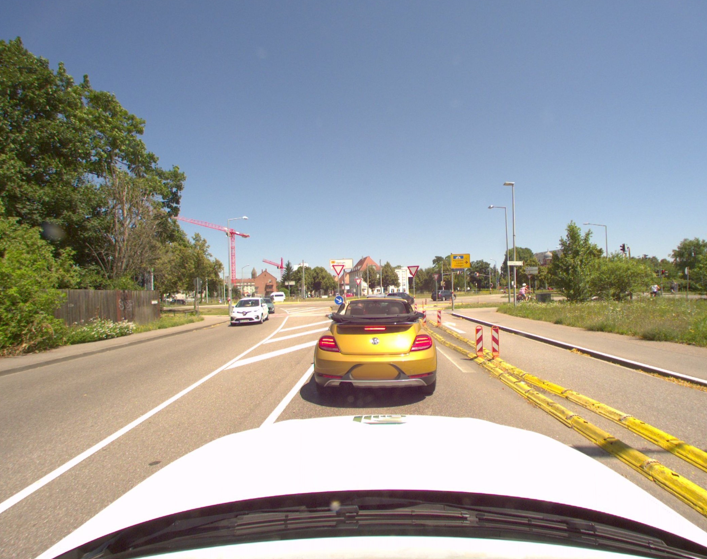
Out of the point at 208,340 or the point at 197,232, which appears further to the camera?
the point at 197,232

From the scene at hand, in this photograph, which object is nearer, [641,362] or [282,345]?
[641,362]

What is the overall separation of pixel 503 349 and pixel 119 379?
345 inches

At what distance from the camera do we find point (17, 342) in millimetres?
10730

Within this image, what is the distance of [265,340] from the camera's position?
11.7m

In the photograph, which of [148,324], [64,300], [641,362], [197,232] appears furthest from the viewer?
[197,232]

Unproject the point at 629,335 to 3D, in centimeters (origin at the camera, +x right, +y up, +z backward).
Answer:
(792, -157, -877)

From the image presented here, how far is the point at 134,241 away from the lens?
731 inches

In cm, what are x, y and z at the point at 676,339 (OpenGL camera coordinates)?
(800, -146, -748)

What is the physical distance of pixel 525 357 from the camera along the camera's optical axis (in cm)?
714

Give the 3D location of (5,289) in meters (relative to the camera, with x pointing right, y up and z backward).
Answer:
(-10.72, -0.32, -10.92)

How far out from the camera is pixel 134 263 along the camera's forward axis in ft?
61.1

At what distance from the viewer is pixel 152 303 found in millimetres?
18608

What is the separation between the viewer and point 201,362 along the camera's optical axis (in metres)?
8.13

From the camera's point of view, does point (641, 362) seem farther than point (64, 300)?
No

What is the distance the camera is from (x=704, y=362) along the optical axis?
555cm

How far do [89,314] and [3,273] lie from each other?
4.04 metres

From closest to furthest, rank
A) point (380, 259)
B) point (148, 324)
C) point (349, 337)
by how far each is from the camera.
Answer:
point (349, 337), point (148, 324), point (380, 259)

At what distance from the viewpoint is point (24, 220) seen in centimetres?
1640

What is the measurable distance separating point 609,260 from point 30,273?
101 feet

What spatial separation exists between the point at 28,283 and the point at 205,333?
20.4ft

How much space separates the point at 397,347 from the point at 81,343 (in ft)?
44.5

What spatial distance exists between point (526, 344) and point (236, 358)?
7.85 metres
